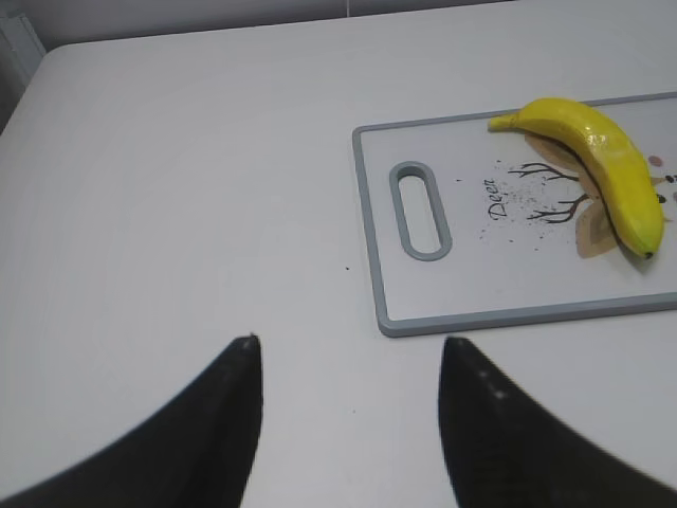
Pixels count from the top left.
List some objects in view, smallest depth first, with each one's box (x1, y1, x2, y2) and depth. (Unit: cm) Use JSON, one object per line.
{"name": "white cutting board", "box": [353, 93, 677, 337], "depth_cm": 40.9}
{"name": "yellow banana", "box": [489, 98, 663, 258], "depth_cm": 41.0}

